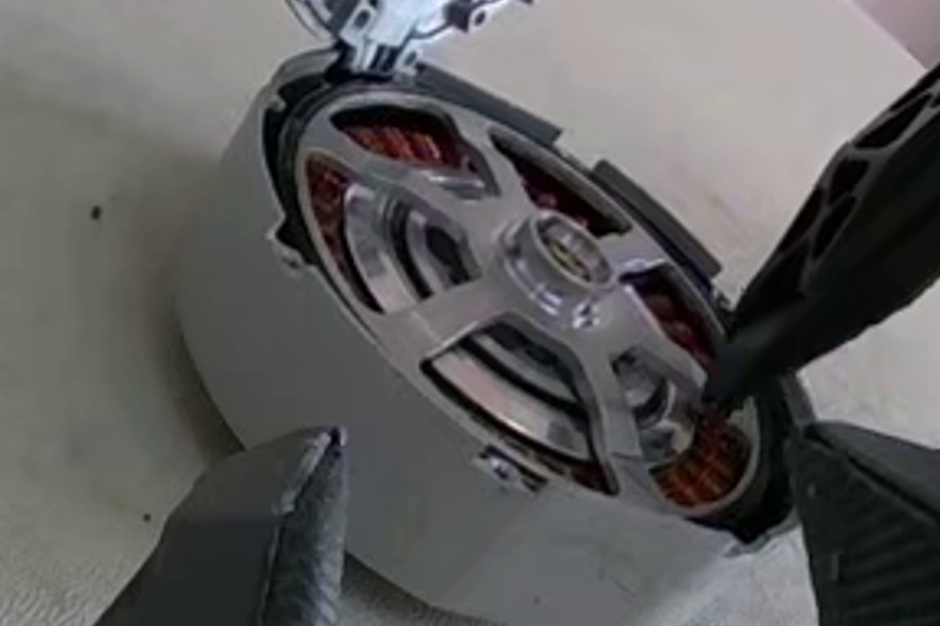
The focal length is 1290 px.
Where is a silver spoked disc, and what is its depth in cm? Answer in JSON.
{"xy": [506, 280], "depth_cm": 18.0}
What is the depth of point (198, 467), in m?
0.161
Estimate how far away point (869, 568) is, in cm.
8.8
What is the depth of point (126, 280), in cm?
17.9
